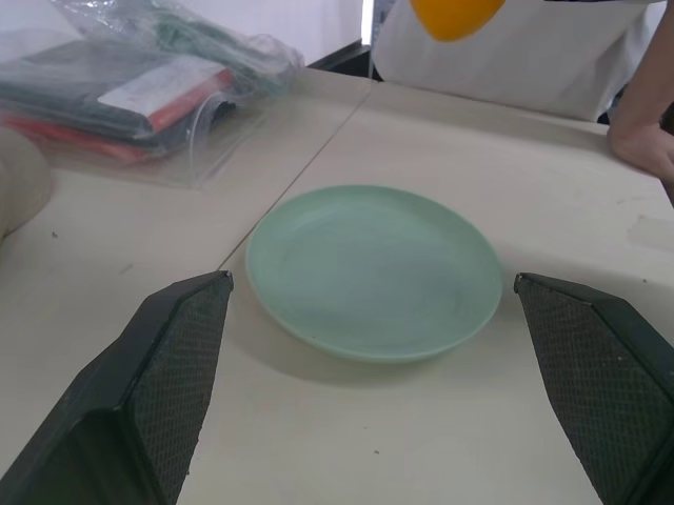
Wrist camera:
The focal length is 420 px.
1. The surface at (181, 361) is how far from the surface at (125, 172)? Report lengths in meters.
0.414 m
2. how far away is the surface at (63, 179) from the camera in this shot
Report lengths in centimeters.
40.6 cm
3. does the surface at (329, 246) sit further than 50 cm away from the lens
nope
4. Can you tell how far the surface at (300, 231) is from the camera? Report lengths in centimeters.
35.7 cm
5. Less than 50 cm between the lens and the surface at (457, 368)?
yep
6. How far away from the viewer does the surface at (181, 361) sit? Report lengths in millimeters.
71 mm
